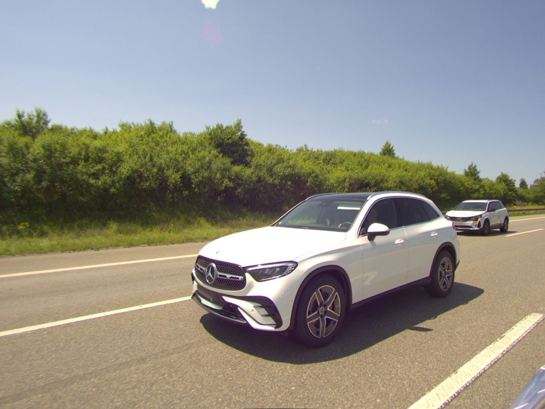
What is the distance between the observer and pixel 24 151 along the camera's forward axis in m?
16.8

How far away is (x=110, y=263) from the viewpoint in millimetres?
8271

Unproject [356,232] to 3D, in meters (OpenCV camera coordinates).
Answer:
(1.04, 0.33, 4.17)

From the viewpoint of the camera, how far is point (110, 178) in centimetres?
1819

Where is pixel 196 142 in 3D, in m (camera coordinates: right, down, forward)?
(-5.91, -4.67, 26.46)

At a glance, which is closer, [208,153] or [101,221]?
[101,221]

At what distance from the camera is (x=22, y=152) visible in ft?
53.9

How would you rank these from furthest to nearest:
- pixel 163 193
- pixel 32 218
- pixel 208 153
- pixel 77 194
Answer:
pixel 208 153, pixel 163 193, pixel 77 194, pixel 32 218

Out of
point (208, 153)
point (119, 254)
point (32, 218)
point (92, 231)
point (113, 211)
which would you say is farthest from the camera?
point (208, 153)

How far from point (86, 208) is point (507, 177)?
74.4m

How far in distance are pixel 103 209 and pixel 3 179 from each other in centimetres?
480

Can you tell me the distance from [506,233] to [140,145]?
865 inches

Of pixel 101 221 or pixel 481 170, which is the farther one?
pixel 481 170

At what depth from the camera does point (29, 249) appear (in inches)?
408

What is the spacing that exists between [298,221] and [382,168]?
34285 millimetres

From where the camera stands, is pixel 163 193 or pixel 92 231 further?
pixel 163 193

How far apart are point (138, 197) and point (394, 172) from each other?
29.2 meters

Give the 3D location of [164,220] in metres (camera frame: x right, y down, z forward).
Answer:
(-6.33, 0.91, 19.95)

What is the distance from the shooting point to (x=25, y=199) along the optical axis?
17647 millimetres

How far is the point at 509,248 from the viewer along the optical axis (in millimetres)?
10814

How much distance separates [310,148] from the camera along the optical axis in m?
43.1

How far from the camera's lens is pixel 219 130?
86.6 ft

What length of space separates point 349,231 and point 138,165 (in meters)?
16.8
